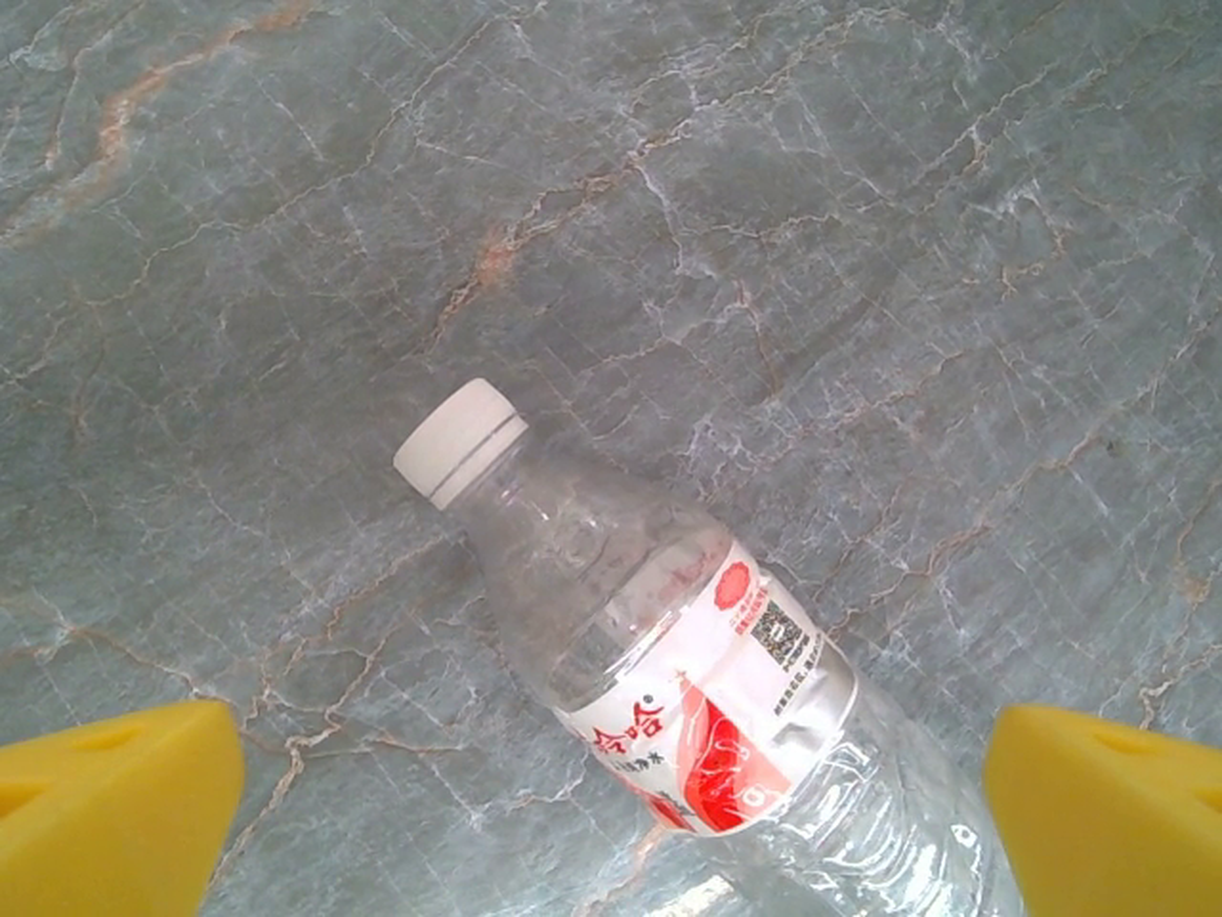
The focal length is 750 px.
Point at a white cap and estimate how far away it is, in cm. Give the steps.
Pixel: (478, 425)
Endpoints: (413, 486), (502, 397)
Apparent size = sqrt((502 - 413)^2 + (486 - 397)^2) = 126 px
Real size ≈ 3.1 cm
Depth = focal length * real size / apparent size = 750 * 3.1 / 126 = 18.5 cm
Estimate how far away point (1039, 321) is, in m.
0.283
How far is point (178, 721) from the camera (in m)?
0.084
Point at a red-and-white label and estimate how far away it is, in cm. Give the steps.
Pixel: (732, 707)
Endpoints: (634, 792), (810, 623)
Apparent size = sqrt((810 - 634)^2 + (792 - 623)^2) = 244 px
Real size ≈ 5.9 cm
Depth = focal length * real size / apparent size = 750 * 5.9 / 244 = 18.1 cm
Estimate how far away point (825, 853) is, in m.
0.171
